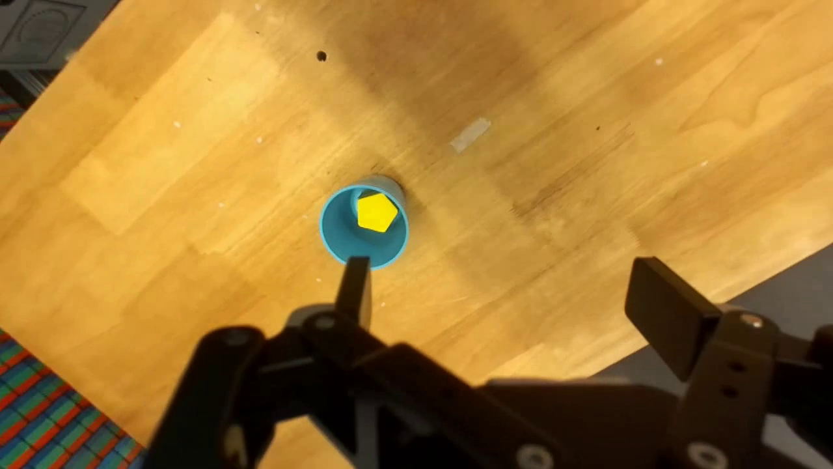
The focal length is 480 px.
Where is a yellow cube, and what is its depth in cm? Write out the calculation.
Pixel: (377, 213)
Edges: (356, 212), (398, 212)
Apparent size = 398 − 356 = 42 px
Actual size ≈ 4.0 cm
Depth = focal length × actual size / apparent size = 480 × 4.0 / 42 = 45.7 cm
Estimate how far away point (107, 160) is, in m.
0.50
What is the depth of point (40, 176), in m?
0.51
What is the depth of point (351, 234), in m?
0.47
